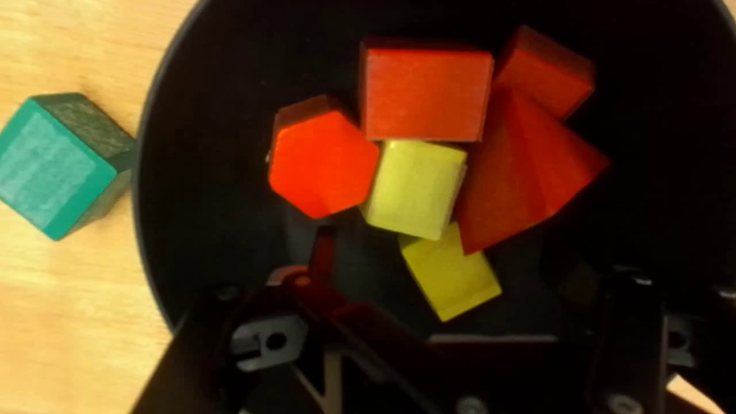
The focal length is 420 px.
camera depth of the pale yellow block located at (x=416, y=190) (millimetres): 146
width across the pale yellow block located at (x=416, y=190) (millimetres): 30
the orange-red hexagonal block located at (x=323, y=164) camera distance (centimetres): 14
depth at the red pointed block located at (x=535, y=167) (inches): 5
